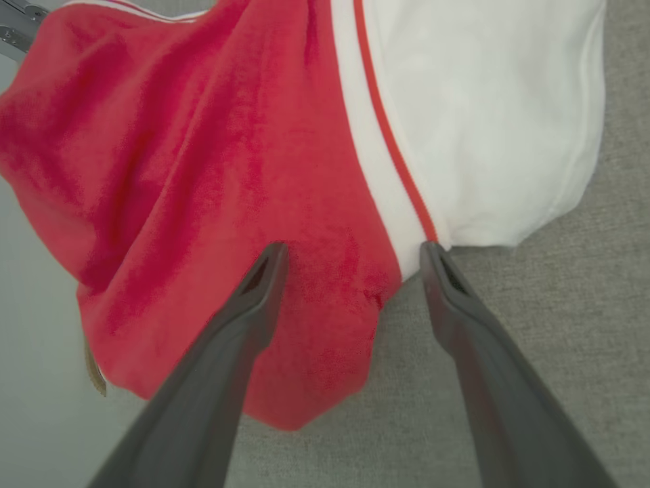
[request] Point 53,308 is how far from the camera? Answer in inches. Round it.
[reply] approximately 18 inches
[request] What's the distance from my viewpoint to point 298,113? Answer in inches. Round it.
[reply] approximately 5 inches
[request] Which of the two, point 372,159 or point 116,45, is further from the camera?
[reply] point 116,45
